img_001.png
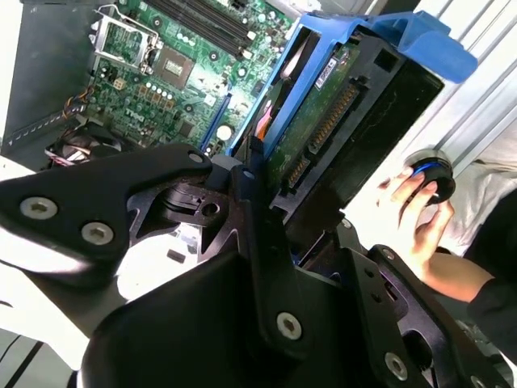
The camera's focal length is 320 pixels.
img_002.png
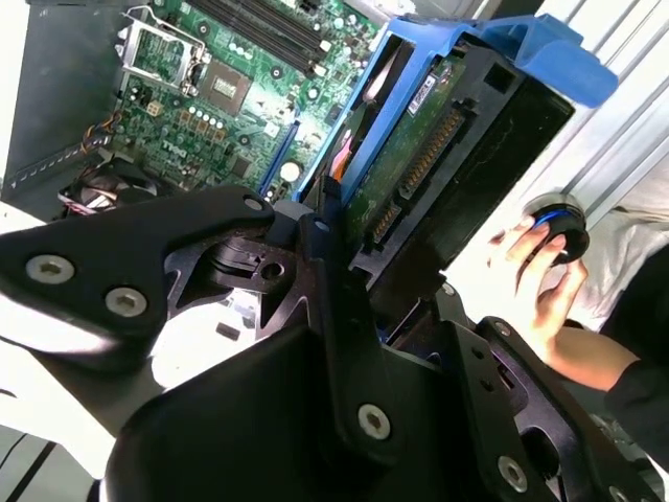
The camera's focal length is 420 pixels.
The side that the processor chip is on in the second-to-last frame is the left.
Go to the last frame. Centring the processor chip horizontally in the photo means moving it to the right.
